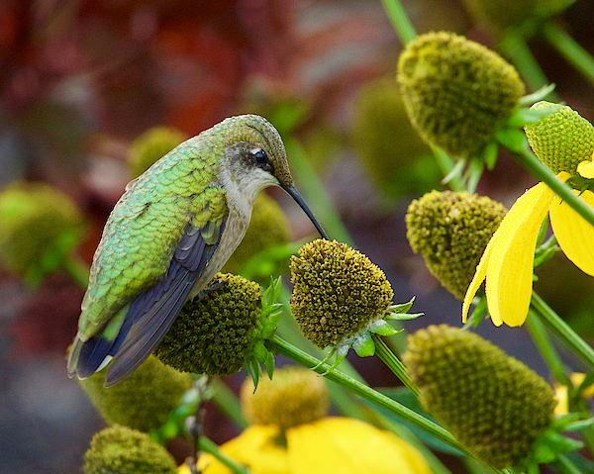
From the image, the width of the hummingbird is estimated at 2.6 centimeters.
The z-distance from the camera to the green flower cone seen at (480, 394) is 15.2 centimeters.
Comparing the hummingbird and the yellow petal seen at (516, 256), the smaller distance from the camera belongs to the yellow petal.
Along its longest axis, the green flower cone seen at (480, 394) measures 2.7 centimeters.
